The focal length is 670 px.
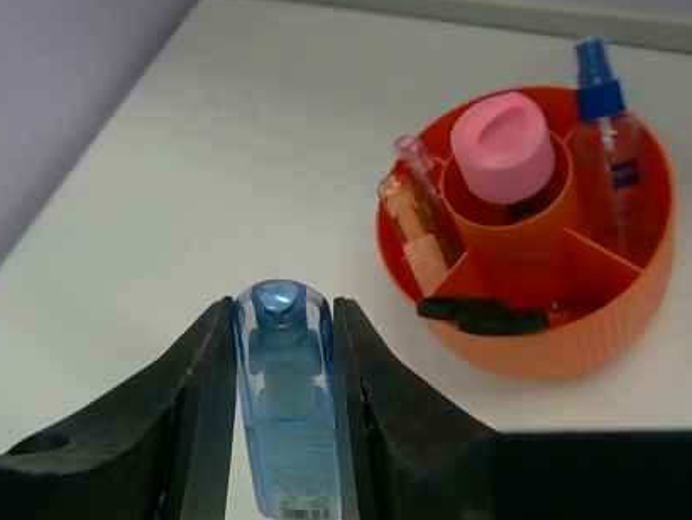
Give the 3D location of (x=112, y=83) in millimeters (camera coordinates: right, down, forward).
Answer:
(-246, -185, 684)

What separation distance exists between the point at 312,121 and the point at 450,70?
0.121m

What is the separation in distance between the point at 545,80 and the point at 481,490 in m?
0.496

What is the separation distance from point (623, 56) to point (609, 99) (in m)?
0.176

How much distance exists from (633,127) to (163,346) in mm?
357

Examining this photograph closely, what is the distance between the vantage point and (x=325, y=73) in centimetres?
58.5

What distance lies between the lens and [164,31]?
28.00 inches

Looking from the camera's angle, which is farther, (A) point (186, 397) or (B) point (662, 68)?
(B) point (662, 68)

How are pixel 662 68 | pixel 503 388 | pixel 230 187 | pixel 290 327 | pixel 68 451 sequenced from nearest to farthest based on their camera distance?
1. pixel 68 451
2. pixel 290 327
3. pixel 503 388
4. pixel 662 68
5. pixel 230 187

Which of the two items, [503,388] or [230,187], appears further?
[230,187]

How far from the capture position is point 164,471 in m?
0.076

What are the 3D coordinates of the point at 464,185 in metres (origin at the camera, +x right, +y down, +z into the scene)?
(0.058, -0.037, 0.332)

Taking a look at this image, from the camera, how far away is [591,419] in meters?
0.371

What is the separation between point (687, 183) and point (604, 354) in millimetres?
140

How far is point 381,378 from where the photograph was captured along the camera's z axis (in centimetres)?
9.8

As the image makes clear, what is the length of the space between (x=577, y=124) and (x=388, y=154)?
19.1 centimetres

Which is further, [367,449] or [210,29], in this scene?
[210,29]

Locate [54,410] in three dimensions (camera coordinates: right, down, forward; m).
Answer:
(-0.230, 0.119, 0.519)

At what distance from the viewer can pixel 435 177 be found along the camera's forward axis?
14.80 inches

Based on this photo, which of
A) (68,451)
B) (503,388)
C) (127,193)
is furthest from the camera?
(127,193)

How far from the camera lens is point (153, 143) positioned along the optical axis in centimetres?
63.2

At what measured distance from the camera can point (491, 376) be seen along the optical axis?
1.323ft

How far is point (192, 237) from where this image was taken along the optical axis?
0.552 m
